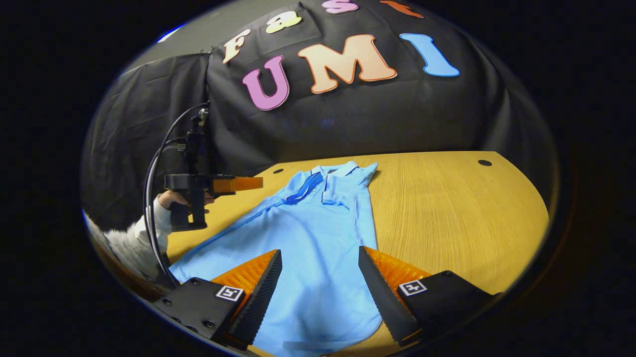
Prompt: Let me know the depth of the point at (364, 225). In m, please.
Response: Estimated at 0.251 m.

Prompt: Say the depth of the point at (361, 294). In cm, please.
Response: The point at (361, 294) sits about 14.0 cm away.

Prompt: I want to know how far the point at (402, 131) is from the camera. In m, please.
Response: Depth: 0.538 m.

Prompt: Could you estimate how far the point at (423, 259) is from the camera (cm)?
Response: Maybe 15.8 cm.

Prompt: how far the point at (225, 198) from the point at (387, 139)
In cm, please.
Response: They're about 68.8 cm apart.

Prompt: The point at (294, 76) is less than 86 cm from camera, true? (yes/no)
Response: Yes.

